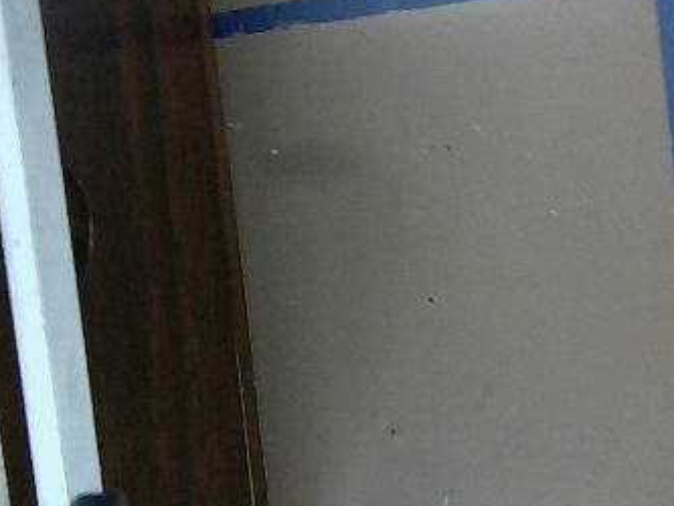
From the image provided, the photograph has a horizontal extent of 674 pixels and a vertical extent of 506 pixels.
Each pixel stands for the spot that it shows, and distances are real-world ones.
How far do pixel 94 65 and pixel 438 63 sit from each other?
11.7 cm

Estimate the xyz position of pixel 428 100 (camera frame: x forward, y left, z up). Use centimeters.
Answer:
(32.0, -3.1, 5.2)

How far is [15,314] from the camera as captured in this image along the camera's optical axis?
0.184 m

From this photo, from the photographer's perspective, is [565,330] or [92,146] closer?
[92,146]

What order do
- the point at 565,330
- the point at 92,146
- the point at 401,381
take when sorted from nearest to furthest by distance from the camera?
the point at 92,146 < the point at 565,330 < the point at 401,381

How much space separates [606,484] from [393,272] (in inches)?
3.94

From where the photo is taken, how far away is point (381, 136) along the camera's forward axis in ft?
1.075

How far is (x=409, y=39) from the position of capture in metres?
0.318

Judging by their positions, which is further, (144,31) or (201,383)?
(201,383)

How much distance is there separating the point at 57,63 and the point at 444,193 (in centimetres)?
13.8

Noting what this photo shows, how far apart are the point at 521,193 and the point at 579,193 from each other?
0.019 meters

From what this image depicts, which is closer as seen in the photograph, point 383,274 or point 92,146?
point 92,146

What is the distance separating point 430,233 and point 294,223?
0.167 ft

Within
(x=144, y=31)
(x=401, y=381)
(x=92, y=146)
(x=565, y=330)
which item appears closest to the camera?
(x=92, y=146)

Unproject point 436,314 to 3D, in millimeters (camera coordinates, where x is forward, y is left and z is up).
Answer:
(332, -35, -21)

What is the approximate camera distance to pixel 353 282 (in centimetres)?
34.0

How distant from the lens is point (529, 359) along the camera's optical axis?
0.324 meters

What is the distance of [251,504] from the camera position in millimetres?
351

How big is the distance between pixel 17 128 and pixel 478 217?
180 mm

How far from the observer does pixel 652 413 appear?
0.314 meters

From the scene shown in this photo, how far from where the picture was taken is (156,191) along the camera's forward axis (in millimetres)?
295

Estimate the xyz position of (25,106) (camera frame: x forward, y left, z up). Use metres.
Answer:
(0.182, 0.061, 0.029)

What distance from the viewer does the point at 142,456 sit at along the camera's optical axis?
0.281 meters
